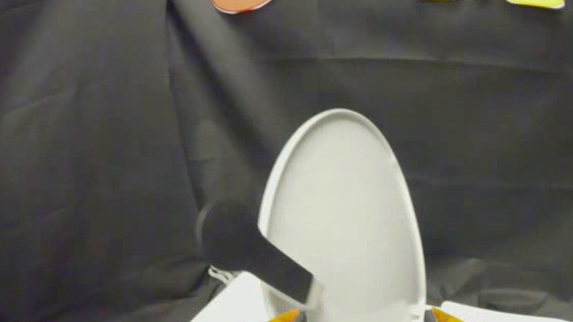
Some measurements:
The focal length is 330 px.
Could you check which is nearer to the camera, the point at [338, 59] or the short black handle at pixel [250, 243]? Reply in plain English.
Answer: For the point at [338, 59] versus the short black handle at pixel [250, 243], closer to the camera is the short black handle at pixel [250, 243].
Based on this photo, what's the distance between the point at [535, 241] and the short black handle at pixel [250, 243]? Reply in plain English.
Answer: The distance of the point at [535, 241] from the short black handle at pixel [250, 243] is about 103.0 cm.
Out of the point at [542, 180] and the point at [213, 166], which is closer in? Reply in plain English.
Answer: Checking the point at [542, 180] against the point at [213, 166], the one with less depth is the point at [542, 180].
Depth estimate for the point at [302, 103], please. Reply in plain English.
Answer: The estimated depth of the point at [302, 103] from the camera is 105.2 cm.
